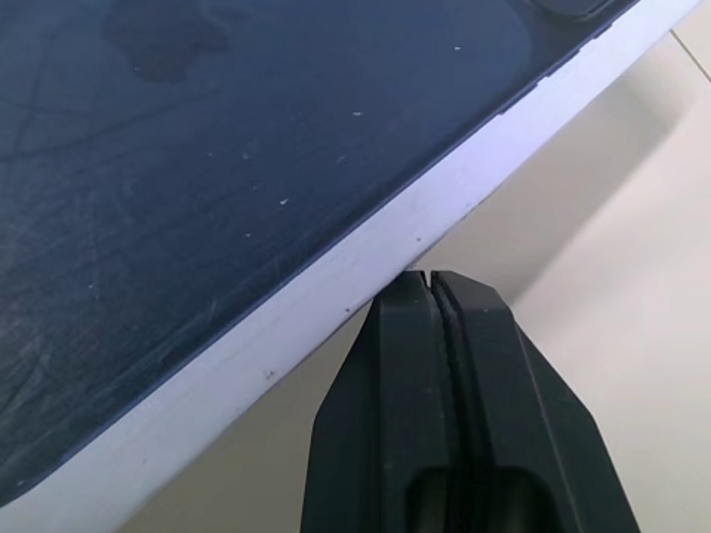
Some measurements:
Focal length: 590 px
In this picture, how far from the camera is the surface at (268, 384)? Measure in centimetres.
About 7.7cm.
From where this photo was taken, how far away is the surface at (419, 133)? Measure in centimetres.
About 9.7cm.
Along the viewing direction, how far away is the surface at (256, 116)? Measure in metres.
About 0.092m.
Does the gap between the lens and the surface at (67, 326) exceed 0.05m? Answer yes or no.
Yes.
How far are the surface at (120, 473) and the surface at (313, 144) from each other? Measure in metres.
About 0.053m.
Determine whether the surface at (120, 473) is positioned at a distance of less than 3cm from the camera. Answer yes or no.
No.
